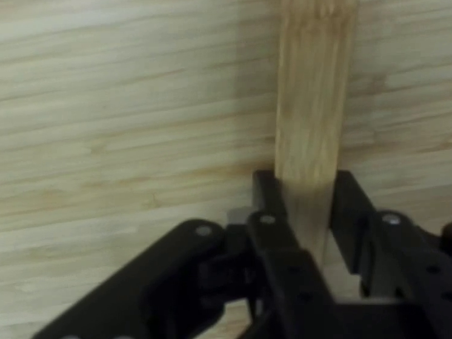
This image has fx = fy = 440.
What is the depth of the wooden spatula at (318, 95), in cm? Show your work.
Real span: about 2.2 cm
Edges: (278, 91), (345, 98)
Span in pixels = sqrt((345 - 278)^2 + (98 - 91)^2) = 67 px
Distance from the camera = focal length * real span / span in pixels = 440 * 2.2 / 67 = 14.4 cm
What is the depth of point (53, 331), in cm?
8.5
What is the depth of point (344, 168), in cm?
17.7
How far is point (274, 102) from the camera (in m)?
0.17
